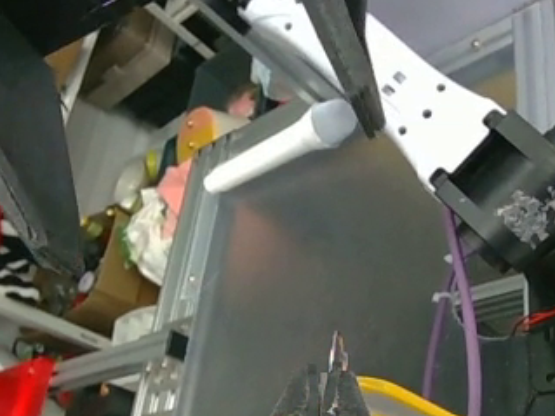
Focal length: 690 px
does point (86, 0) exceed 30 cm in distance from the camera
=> No.
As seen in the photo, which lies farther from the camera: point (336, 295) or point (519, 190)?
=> Point (336, 295).
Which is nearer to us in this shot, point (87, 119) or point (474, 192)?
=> Point (474, 192).
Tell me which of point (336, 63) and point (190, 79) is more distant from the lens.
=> Point (190, 79).
